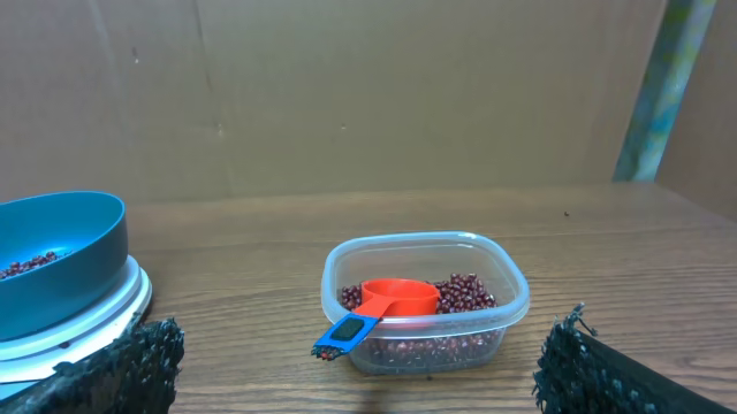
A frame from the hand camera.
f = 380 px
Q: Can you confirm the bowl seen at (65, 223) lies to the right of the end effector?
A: No.
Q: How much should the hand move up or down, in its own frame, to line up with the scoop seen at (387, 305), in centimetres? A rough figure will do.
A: Move the gripper 11 centimetres down.
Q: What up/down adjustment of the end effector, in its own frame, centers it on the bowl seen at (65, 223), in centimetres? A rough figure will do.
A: It's 11 centimetres down in the gripper's frame.
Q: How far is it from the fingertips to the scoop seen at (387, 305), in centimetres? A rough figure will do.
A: Roughly 18 centimetres.
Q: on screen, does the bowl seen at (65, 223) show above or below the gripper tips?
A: The bowl seen at (65, 223) appears above the gripper tips in the camera image.
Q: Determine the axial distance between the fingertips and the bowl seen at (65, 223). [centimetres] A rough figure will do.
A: Estimated 27 centimetres.
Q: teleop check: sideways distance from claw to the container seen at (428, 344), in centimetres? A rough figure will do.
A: Maybe 5 centimetres right.
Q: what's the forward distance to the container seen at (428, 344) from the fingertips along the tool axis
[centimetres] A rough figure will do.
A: The container seen at (428, 344): 14 centimetres.
